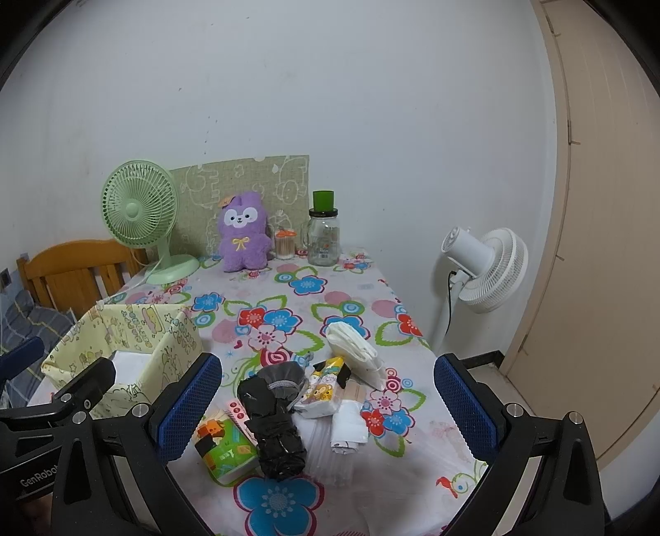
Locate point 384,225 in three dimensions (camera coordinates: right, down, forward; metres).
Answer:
(0.178, -0.179, 0.779)

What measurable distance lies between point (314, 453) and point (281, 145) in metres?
0.709

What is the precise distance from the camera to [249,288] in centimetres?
54.9

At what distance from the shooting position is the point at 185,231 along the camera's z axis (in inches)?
27.53

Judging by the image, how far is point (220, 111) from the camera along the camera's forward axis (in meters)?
0.557

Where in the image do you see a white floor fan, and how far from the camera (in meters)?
(482, 268), 0.664 meters

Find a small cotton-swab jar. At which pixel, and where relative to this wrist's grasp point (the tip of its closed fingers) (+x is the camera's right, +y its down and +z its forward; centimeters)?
[285, 243], offset (-11.7, -14.2, 55.0)

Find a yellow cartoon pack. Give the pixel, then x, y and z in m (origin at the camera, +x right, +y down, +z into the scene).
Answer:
(324, 385), at (-0.004, 0.111, 0.260)

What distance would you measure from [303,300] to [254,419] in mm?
312

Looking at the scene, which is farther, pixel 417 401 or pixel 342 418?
pixel 417 401

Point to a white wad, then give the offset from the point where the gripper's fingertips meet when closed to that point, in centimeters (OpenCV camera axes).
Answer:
(354,349), offset (2.7, 3.4, 13.4)

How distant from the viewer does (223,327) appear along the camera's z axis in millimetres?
416

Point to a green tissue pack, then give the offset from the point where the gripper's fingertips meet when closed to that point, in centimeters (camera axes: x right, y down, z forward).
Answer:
(225, 447), offset (-10.2, 12.6, 6.8)

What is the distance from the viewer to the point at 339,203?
73.3cm

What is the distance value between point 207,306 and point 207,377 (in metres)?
0.430

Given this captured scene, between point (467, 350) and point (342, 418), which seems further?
point (467, 350)

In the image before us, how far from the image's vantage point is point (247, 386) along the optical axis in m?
0.235

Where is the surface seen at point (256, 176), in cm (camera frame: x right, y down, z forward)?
(-20.5, -30.3, 66.6)

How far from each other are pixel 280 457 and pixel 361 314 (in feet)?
1.011

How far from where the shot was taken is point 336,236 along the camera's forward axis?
637mm

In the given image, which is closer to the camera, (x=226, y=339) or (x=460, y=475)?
(x=460, y=475)

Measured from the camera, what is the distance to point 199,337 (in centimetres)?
32.0
